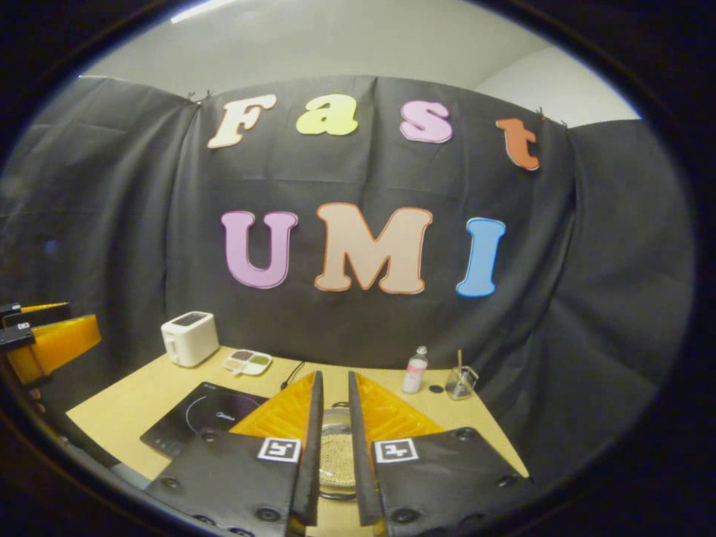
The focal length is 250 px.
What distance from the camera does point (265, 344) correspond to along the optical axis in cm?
80.7

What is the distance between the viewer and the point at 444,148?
28.53 inches

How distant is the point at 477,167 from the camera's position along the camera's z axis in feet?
2.388

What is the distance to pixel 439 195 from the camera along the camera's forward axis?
29.25 inches

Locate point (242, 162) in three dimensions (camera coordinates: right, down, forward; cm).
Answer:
(-40.4, -43.5, 70.7)

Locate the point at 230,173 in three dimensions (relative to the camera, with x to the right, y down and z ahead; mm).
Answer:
(-453, -396, 710)

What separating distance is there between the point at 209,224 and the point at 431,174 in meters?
0.810

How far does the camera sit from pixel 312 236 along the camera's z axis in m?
0.756

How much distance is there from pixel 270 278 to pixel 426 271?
529 millimetres

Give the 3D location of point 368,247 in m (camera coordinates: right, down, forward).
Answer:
(0.035, -0.074, 0.760)

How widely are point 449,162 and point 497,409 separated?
125.8 cm

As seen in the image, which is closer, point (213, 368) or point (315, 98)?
point (213, 368)

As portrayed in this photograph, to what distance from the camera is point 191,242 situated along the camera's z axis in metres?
0.731

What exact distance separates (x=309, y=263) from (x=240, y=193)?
0.376 meters

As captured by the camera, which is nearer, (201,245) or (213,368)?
(213,368)

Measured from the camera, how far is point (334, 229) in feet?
2.469

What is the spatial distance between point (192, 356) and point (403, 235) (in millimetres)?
818

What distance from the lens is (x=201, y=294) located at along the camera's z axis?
0.754 m

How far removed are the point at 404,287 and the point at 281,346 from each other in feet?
1.664

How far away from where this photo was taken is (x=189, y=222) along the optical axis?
2.377ft

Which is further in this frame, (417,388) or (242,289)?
(242,289)
